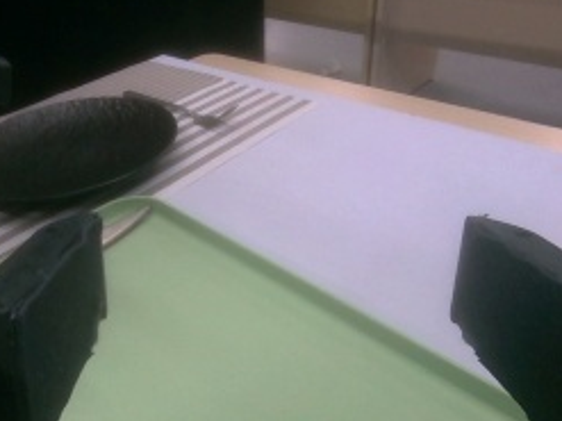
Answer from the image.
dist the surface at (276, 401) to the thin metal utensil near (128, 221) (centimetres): 19.5
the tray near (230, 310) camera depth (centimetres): 31.0
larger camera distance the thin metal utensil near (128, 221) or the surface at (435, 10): surface at (435, 10)
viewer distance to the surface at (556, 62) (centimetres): 126.4
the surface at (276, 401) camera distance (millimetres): 260
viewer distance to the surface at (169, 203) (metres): 0.413
